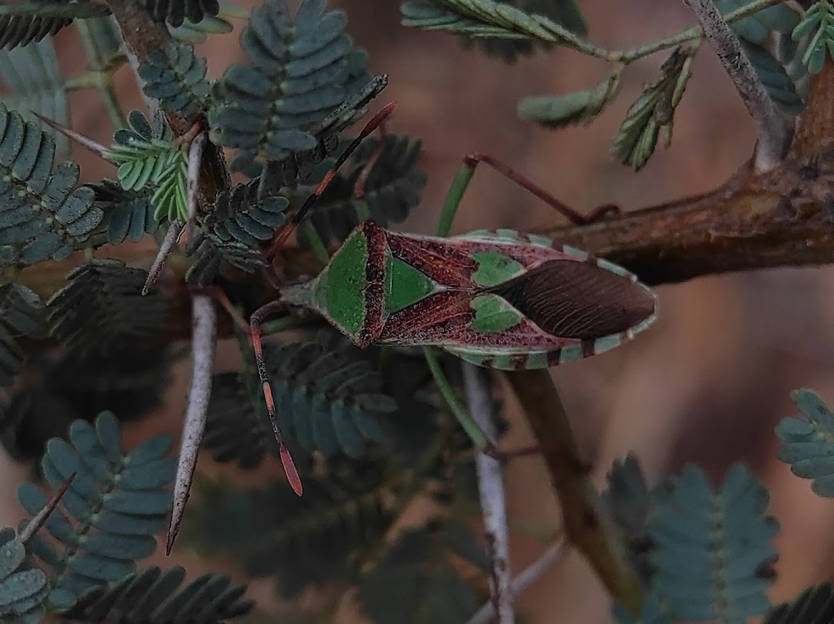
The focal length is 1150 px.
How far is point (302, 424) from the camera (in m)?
0.054
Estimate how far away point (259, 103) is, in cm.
4.3
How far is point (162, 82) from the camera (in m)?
0.044
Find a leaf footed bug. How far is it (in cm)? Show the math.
Pixel: (463, 290)
Endpoints: (263, 306), (653, 296)
Size in pixels = sqrt((653 - 263)^2 + (306 - 296)^2) = 390 px
True size ≈ 2.0 cm
Distance = focal length * true size / size in pixels = 1150 * 2.0 / 390 = 5.9 cm
